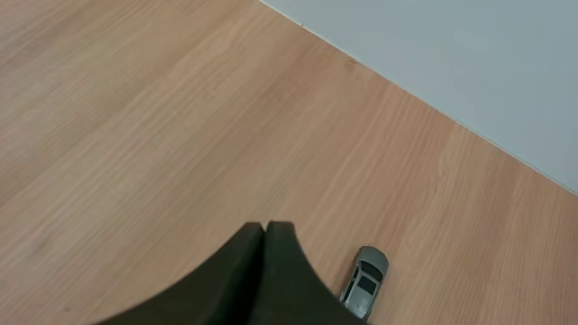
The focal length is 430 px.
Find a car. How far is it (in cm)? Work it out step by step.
Position in the image: (371, 266)
Opposite edges: (351, 276), (379, 288)
Span in pixels = √((379 − 351)² + (288 − 276)²) = 30 px
Real span ≈ 2.3 cm
Distance from the camera = focal length × real span / span in pixels = 430 × 2.3 / 30 = 33.0 cm
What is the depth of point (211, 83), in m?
0.411
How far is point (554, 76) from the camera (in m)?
0.377
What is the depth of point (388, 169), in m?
0.409
